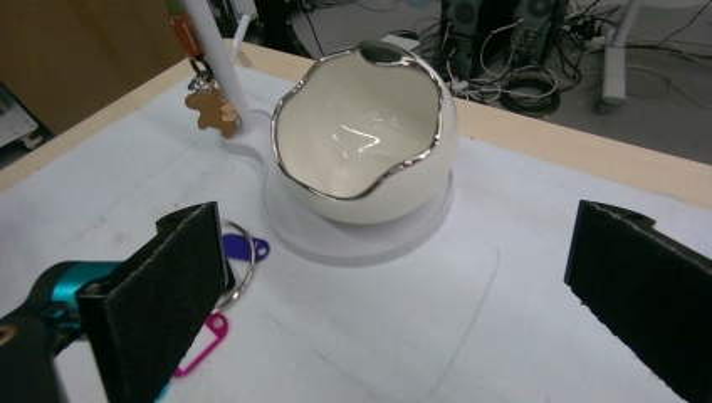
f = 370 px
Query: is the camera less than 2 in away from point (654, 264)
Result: no
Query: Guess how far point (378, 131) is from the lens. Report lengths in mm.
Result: 313
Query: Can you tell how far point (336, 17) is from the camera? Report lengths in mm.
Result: 2129
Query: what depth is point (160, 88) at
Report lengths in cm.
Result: 53.3
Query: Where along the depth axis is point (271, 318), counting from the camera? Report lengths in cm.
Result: 25.9
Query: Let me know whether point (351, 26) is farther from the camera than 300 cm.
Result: no
